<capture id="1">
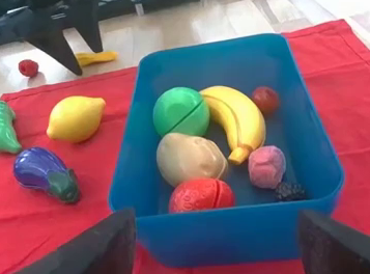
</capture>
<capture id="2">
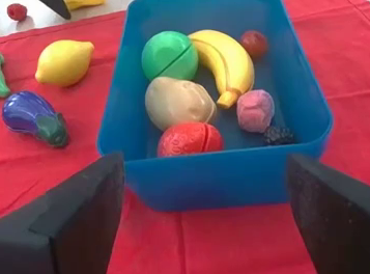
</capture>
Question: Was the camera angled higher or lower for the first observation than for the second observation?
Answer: Higher.

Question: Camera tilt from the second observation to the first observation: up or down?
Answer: Up.

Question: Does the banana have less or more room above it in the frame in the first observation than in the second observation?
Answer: More.

